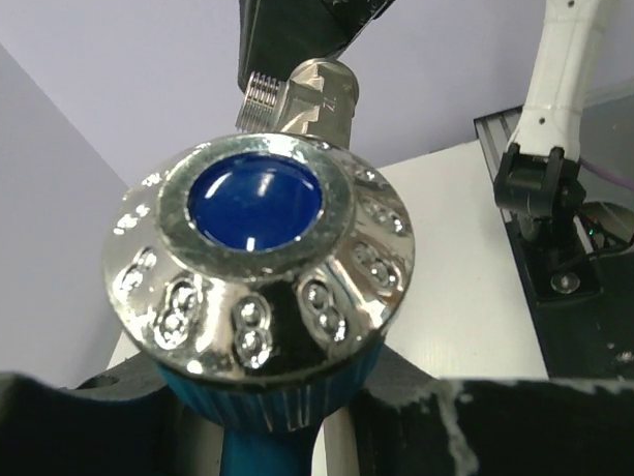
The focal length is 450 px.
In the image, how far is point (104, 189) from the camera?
921 mm

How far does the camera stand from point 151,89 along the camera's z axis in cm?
81.9

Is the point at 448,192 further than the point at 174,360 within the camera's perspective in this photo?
Yes

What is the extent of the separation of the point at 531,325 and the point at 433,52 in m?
0.46

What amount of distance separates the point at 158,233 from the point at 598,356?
1.803ft

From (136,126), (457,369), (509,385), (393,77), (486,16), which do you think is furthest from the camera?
(136,126)

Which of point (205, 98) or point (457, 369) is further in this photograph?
point (205, 98)

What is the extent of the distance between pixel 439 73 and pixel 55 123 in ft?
2.34

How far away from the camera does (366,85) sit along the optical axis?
2.601 ft

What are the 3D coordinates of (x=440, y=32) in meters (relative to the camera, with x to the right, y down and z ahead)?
(0.194, -0.326, 0.724)

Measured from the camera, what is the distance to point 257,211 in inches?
2.36

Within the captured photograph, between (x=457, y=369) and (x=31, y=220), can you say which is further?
(x=31, y=220)

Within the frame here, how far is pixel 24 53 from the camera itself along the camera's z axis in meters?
0.78

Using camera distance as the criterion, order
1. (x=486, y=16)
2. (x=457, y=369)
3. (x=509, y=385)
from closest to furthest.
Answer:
(x=509, y=385) < (x=457, y=369) < (x=486, y=16)

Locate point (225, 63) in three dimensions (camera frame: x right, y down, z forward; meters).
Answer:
(-0.159, -0.303, 0.777)

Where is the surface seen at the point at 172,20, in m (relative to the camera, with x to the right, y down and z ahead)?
(-0.239, -0.359, 0.731)

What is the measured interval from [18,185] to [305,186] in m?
0.84

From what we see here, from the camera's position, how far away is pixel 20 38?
0.77 metres

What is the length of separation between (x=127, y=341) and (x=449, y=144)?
70.9cm

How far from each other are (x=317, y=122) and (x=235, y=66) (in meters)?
0.71

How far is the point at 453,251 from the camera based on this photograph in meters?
0.66

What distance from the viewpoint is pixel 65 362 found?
74.6cm

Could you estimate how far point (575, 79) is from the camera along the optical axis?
471 mm
